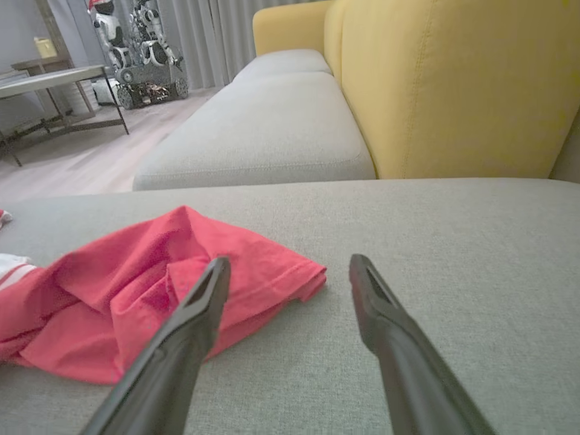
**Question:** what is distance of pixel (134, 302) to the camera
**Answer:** Approximately 0.205m.

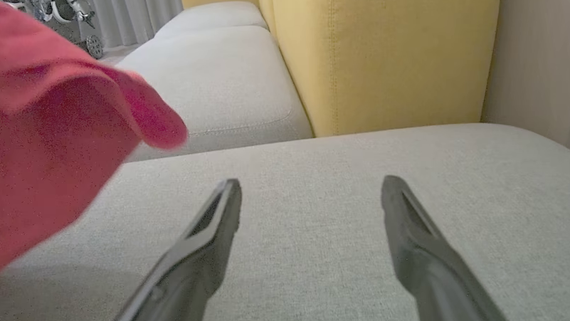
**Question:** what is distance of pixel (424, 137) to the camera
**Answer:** Approximately 0.461m.

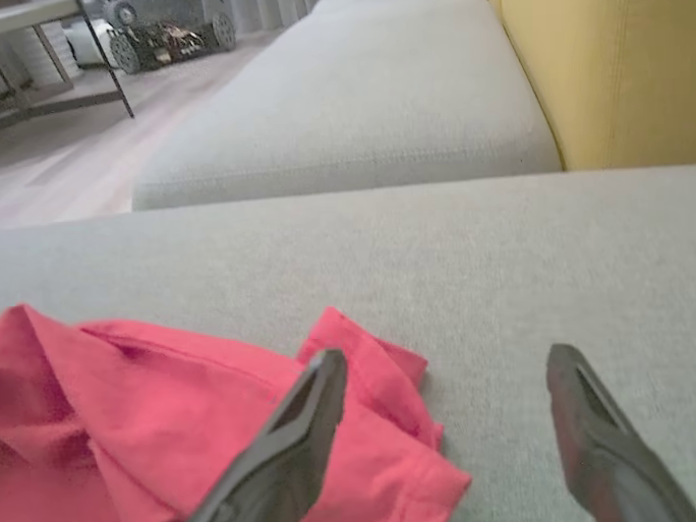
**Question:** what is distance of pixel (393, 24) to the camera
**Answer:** Approximately 1.099m.

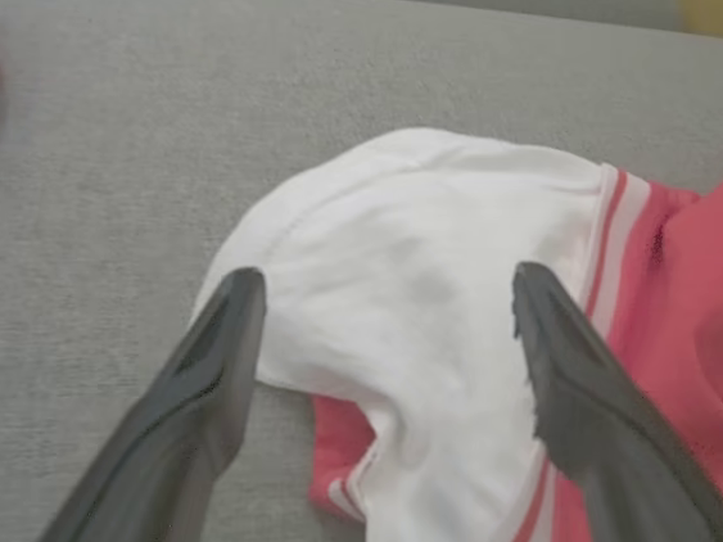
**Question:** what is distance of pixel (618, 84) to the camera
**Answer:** Approximately 0.336m.

